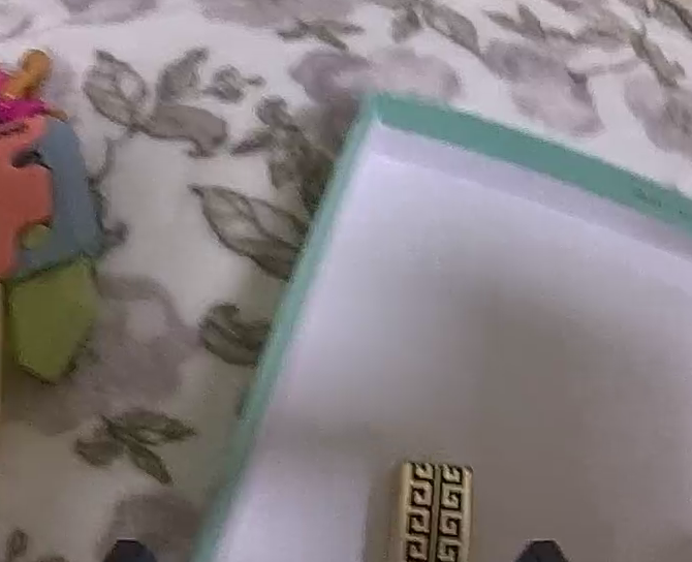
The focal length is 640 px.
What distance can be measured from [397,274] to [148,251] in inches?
3.38

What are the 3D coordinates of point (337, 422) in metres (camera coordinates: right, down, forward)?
(-0.003, 0.042, 0.186)

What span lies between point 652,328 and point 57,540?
0.213m

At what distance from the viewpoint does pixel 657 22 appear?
0.329m

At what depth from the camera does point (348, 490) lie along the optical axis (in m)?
0.176

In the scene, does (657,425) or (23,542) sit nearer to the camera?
(23,542)

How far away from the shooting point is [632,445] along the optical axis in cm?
19.0

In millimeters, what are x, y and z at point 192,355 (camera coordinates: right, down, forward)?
(-49, 23, 196)

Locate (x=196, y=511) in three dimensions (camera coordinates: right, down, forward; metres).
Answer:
(-0.043, 0.066, 0.171)

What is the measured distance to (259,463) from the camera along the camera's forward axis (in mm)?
177

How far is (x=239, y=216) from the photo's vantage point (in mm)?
224

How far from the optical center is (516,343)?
0.205 metres

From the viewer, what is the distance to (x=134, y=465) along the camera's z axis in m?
0.176

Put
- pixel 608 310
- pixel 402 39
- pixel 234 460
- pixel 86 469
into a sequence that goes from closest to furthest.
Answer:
pixel 234 460, pixel 86 469, pixel 608 310, pixel 402 39

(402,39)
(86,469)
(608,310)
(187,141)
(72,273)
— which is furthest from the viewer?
(402,39)

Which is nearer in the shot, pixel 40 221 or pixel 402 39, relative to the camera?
pixel 40 221

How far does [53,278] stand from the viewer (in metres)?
0.192

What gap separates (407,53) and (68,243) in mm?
170

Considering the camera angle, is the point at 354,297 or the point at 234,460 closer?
the point at 234,460

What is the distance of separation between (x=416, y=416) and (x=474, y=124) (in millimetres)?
105

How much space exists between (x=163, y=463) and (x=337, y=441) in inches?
2.07

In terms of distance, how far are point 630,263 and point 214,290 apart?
0.154 m

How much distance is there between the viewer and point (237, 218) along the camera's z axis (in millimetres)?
223
